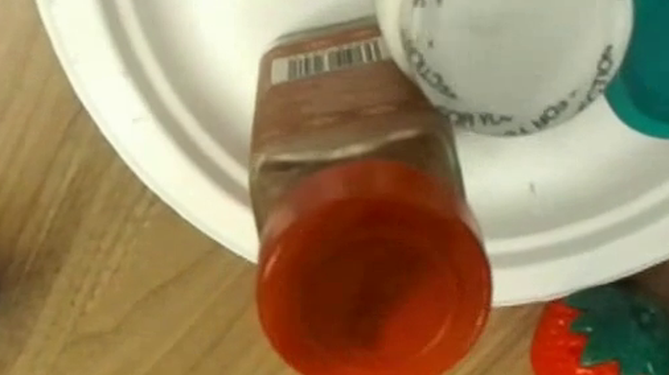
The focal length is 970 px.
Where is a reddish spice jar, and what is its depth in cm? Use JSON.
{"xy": [373, 262], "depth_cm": 17.2}
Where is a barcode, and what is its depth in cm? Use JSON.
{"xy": [356, 53], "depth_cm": 22.7}
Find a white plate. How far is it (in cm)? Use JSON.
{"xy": [596, 198], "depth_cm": 27.8}
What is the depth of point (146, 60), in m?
0.25
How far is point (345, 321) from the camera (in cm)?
17.8
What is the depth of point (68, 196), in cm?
29.1
